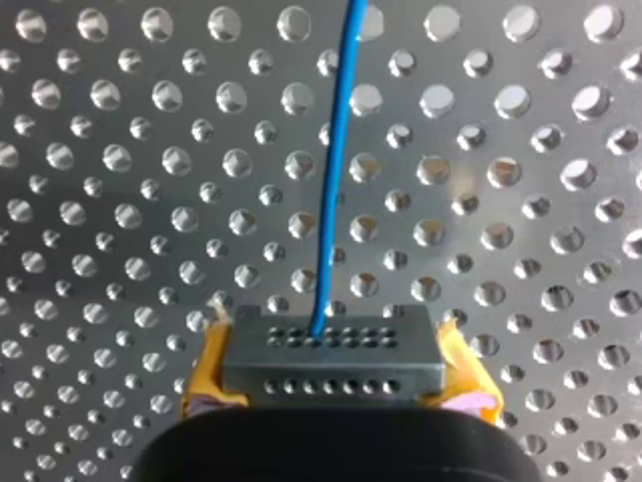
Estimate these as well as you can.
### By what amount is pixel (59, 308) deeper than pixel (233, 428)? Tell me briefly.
Roughly 15.4 centimeters farther from the camera.

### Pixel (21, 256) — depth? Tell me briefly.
21.9 centimeters.

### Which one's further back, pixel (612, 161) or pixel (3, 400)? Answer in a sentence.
Pixel (3, 400) is the farther one.

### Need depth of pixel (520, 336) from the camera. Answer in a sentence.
I'd say 19.7 centimeters.

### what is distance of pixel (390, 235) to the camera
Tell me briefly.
Roughly 19.0 centimeters.

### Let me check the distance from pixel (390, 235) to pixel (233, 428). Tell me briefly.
Best guess: 12.5 centimeters.

